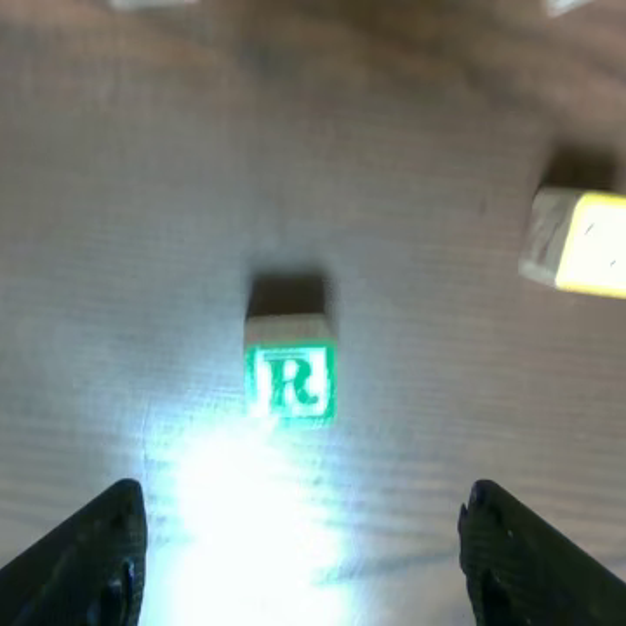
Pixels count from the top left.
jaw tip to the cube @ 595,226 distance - 143 millimetres
